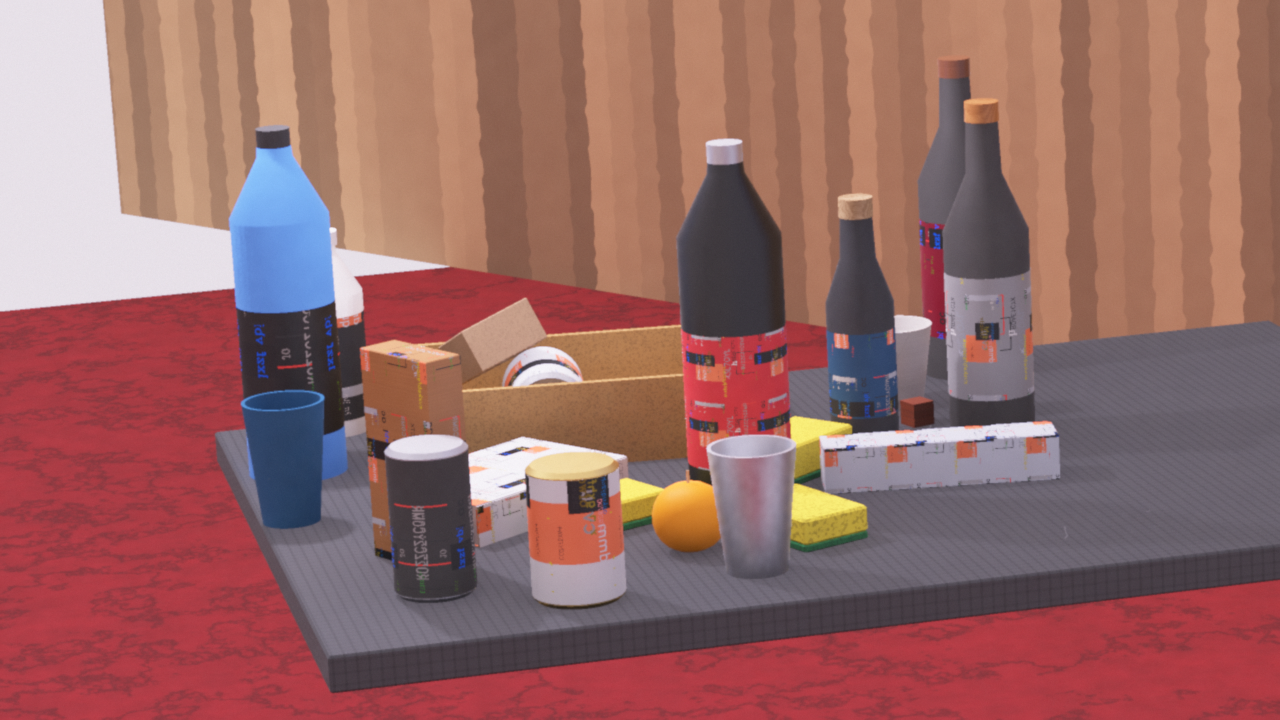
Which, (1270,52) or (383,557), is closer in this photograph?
(383,557)

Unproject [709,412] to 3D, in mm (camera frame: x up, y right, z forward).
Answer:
(-44, 58, 3333)

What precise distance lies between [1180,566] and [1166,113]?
3744 mm

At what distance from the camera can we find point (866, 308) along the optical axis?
136.43 inches

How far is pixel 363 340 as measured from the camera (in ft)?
12.11

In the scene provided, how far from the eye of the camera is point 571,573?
3105 millimetres

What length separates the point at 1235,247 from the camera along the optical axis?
679.1 cm

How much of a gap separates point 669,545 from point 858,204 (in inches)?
15.49

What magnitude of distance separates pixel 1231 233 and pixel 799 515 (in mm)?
3671

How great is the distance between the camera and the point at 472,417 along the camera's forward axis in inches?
138.68

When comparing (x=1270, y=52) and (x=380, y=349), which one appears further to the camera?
(x=1270, y=52)

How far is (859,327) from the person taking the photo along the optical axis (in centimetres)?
346.9

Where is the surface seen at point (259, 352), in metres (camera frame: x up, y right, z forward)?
(0.007, -0.334, 3.514)

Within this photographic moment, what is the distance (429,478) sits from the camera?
3127mm

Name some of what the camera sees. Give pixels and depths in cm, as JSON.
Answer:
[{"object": "box", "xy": [939, 457], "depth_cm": 339.9}, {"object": "cup", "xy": [286, 455], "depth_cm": 337.0}]

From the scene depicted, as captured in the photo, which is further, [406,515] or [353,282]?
[353,282]

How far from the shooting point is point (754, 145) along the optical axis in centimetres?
754.6

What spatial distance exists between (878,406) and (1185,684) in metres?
1.96
